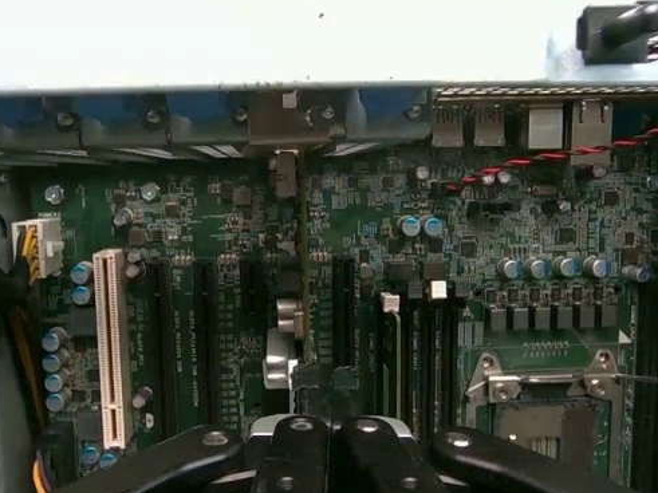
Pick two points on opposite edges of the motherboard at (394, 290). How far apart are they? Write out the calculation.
True span: about 27.8 cm
Edge pixels: (40, 285), (646, 294)
Apparent span = sqrt((646 - 40)^2 + (294 - 285)^2) = 606 px
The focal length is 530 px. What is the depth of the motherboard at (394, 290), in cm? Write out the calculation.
Depth = focal length * true span / apparent span = 530 * 27.8 / 606 = 24.3 cm
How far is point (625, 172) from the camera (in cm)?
24.0
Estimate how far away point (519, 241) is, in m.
0.241
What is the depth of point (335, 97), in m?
0.123
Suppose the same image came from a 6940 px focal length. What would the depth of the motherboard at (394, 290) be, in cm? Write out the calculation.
Depth = focal length * true span / apparent span = 6940 * 27.8 / 606 = 318.4 cm
